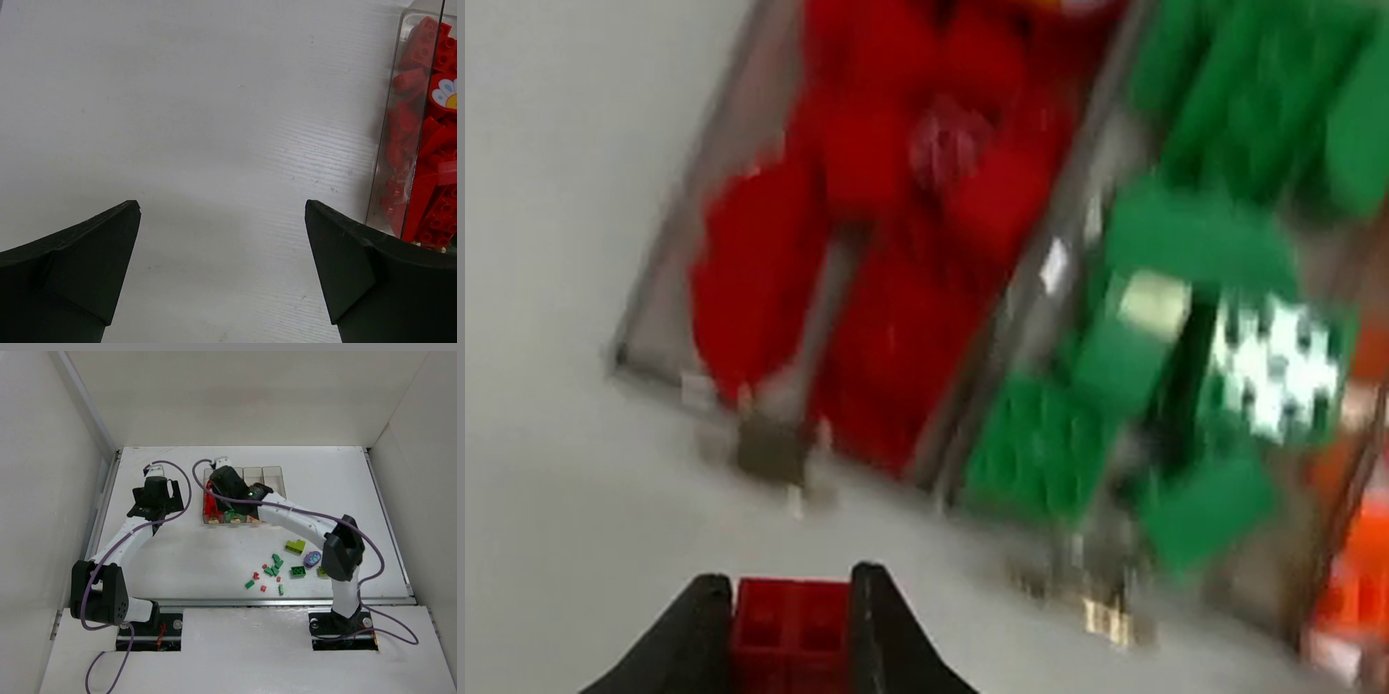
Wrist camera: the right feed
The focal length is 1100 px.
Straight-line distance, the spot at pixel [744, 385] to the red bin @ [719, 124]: 8.1 cm.
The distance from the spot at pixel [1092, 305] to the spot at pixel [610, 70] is 14.9 cm.
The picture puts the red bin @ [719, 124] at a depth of 30.7 cm.
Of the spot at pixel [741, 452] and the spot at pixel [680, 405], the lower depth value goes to the spot at pixel [741, 452].
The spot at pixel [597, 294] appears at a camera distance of 30.4 cm.
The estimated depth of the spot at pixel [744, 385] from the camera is 26.9 cm.
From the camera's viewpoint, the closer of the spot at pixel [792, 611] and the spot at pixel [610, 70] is the spot at pixel [792, 611].
